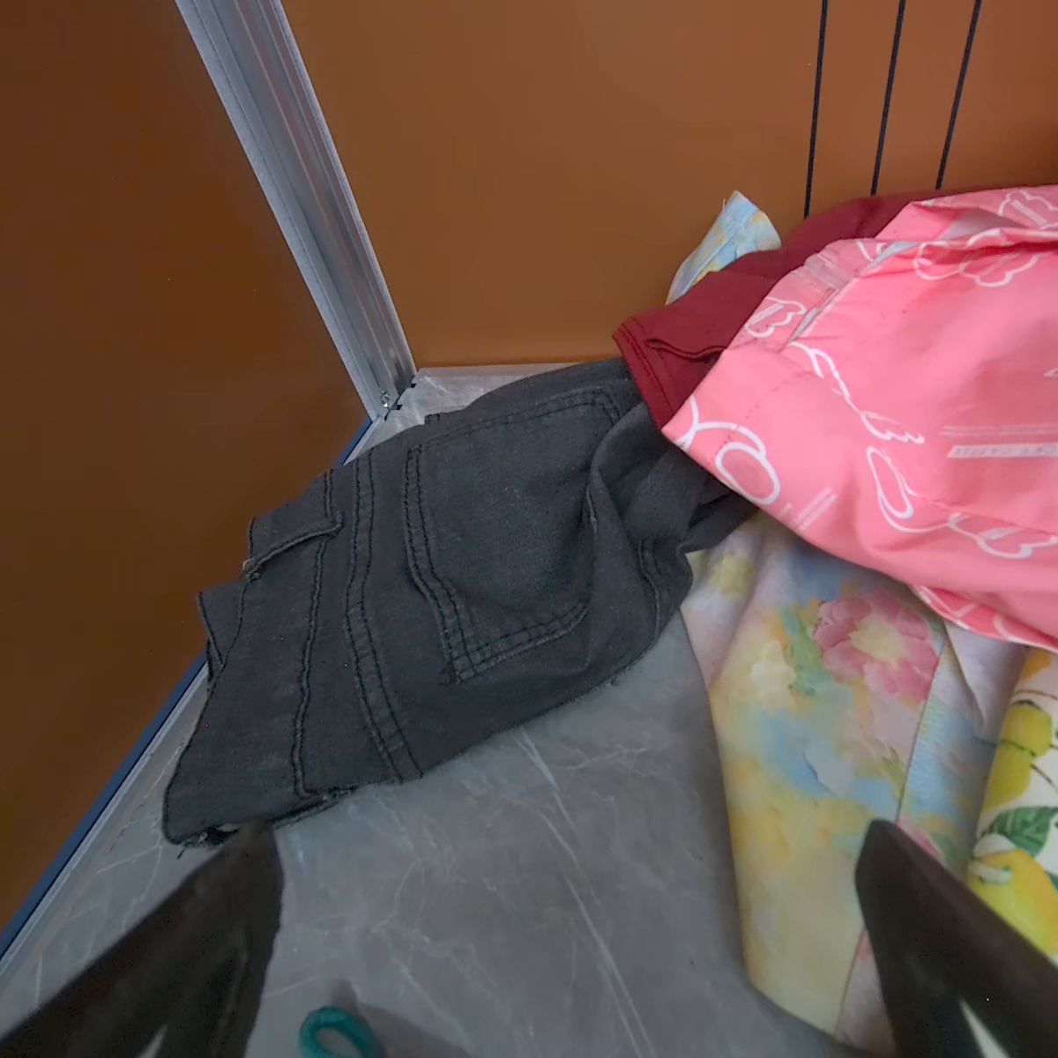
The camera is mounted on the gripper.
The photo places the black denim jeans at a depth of 268 millimetres.
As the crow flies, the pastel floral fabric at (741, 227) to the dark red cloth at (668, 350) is 105 millimetres.
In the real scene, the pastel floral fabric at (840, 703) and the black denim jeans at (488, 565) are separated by 151 millimetres, point to point.
